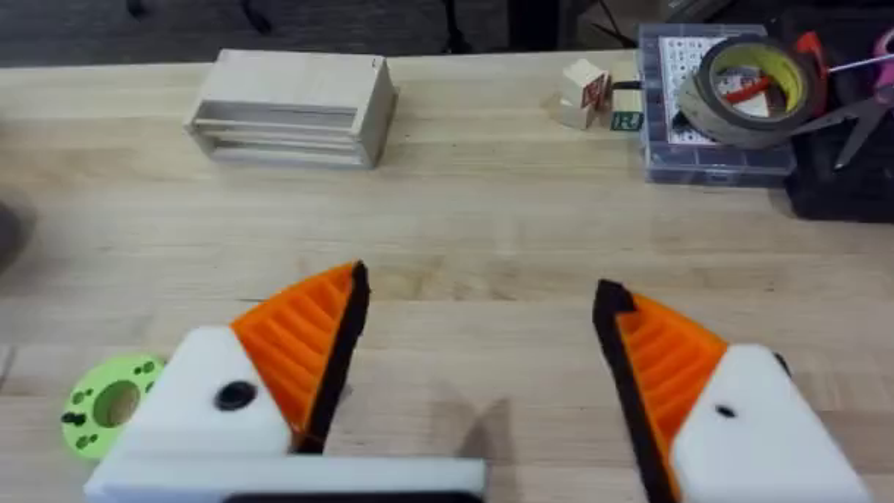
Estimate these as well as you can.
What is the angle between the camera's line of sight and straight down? 30 deg
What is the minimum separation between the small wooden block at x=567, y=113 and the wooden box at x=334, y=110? 16.4 centimetres
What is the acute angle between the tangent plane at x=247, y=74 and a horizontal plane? 1 deg
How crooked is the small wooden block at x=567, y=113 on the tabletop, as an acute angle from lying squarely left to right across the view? 56 deg
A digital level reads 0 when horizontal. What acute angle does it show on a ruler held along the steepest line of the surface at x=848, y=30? 1 deg
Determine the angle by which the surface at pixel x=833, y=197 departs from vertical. 3 deg
